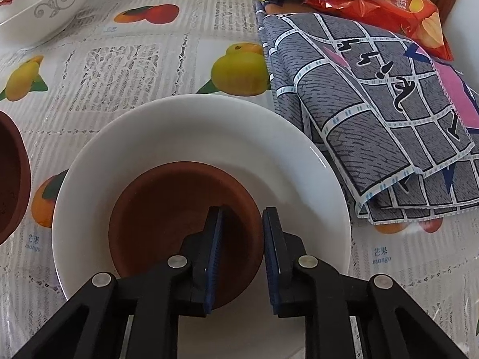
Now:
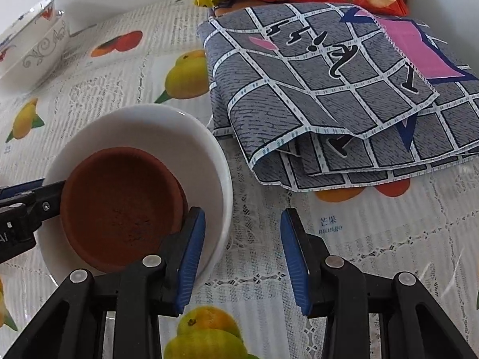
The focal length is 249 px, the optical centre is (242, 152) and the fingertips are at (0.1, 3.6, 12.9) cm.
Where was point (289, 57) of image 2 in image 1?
[360, 79]
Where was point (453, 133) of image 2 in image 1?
out of view
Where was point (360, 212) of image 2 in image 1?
[405, 245]
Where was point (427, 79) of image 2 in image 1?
[466, 128]
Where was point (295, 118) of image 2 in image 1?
[403, 155]
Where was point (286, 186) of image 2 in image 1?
[369, 219]
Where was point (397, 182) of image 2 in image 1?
[434, 220]
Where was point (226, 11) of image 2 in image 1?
[280, 9]
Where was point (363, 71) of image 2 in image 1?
[419, 109]
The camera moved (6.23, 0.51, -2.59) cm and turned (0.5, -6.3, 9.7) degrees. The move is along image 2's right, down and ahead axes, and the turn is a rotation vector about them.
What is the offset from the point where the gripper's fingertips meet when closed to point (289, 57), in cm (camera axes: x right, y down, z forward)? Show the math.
Match in image 1: (360, 79)
Lens distortion: too large to triangulate
Depth ≈ 19.0 cm
Right of the camera ≈ 3.8 cm
Down from the camera ≈ -7.7 cm
Offset = (right, down, depth) - fingertips = (3.8, -7.7, 19.0) - (0.1, 3.6, 12.9) = (3.7, -11.3, 6.1) cm
Between the fingers? no
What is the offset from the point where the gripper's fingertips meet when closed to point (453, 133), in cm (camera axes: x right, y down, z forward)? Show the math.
Match in image 1: out of view, so can't triangulate
Depth ≈ 14.3 cm
Right of the camera ≈ 16.7 cm
Down from the camera ≈ -1.5 cm
Offset = (right, down, depth) - fingertips = (16.7, -1.5, 14.3) - (0.1, 3.6, 12.9) = (16.6, -5.1, 1.4) cm
Between the fingers? no
